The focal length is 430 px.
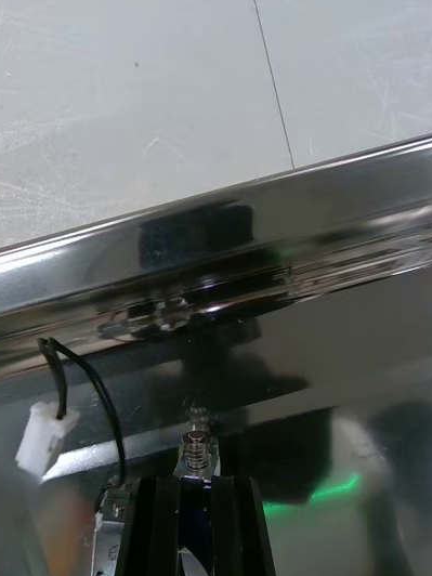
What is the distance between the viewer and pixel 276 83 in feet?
0.35

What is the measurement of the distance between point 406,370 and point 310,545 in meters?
0.06

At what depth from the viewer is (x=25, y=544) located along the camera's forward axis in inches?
4.45

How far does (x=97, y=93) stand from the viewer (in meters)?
0.10

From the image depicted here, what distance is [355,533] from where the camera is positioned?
117 millimetres

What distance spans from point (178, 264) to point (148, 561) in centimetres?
5.6

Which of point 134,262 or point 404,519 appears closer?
point 134,262

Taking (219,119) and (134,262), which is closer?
(134,262)

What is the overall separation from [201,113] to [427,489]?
11.6 centimetres

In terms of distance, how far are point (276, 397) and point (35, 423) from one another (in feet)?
0.21

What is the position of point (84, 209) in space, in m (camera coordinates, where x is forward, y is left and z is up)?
(0.107, 0.033, 0.020)

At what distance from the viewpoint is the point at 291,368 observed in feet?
0.37

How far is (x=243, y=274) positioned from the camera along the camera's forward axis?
0.11 metres

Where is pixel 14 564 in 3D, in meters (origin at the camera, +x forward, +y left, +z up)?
(0.114, 0.056, -0.076)

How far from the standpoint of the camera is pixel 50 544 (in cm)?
11.3

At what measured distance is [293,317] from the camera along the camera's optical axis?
4.35 inches

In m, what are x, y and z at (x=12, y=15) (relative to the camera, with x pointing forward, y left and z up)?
(0.101, 0.050, 0.066)

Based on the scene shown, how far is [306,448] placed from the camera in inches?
4.48

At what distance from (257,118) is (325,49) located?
0.02 metres

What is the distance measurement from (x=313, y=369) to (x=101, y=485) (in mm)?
65

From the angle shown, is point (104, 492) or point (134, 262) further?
point (104, 492)
